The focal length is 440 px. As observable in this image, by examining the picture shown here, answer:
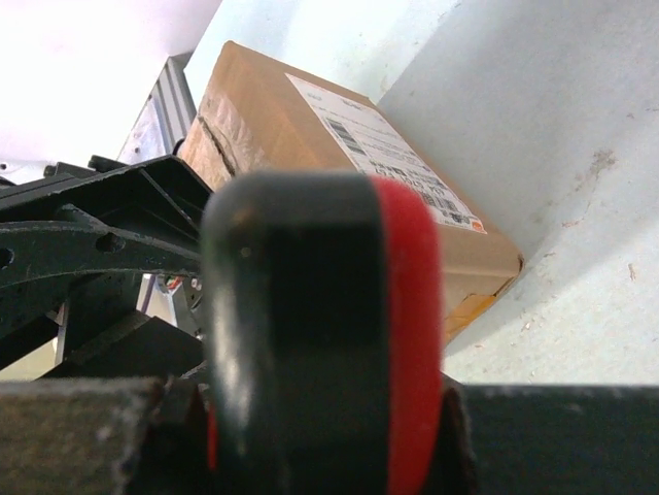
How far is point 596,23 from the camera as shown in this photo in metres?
0.24

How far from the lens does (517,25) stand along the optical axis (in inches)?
10.56

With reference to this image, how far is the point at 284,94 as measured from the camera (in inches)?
9.44

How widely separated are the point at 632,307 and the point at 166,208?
212 mm

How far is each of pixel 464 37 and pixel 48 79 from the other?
0.61 metres

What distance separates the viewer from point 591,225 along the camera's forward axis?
0.727 feet

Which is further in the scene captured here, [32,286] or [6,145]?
[6,145]

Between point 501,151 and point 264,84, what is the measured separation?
0.14m

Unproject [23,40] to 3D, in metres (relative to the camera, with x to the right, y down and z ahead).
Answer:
(-0.412, -0.278, 0.579)

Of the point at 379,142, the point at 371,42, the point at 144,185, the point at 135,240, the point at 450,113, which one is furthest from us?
the point at 371,42

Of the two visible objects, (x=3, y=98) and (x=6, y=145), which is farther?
(x=6, y=145)

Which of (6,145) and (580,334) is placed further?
(6,145)

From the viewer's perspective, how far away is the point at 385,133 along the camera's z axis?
0.28 metres

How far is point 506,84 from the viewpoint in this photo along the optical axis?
267 mm

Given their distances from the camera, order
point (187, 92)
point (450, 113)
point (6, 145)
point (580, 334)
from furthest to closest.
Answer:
point (6, 145) → point (187, 92) → point (450, 113) → point (580, 334)

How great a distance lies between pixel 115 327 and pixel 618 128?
272mm

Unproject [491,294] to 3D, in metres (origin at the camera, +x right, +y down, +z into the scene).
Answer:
(0.087, 0.025, 0.239)

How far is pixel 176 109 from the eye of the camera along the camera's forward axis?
610mm

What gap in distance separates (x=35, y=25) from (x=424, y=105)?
561mm

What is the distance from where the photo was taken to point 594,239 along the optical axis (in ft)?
0.72

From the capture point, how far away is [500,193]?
0.26 metres

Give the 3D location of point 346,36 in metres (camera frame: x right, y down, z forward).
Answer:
(0.014, -0.180, 0.379)
